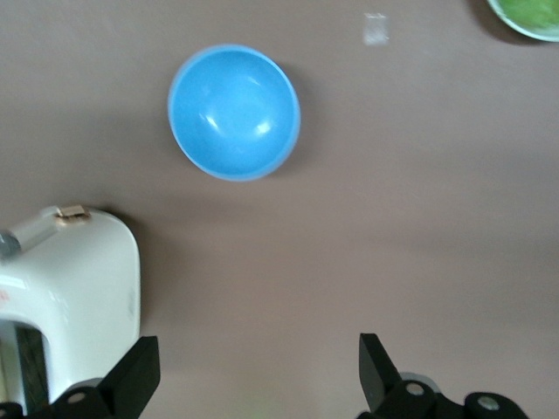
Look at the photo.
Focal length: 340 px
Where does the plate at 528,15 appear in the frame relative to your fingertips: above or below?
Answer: In the frame, the plate at 528,15 is above the fingertips.
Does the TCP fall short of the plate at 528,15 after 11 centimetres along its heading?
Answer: Yes
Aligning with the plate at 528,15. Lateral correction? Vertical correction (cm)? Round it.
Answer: Pointing the fingers straight at the plate at 528,15 calls for a shift of 26 centimetres right and 24 centimetres up.
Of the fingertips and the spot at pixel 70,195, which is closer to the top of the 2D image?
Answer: The spot at pixel 70,195 is nearer the top of the 2D image than the fingertips.
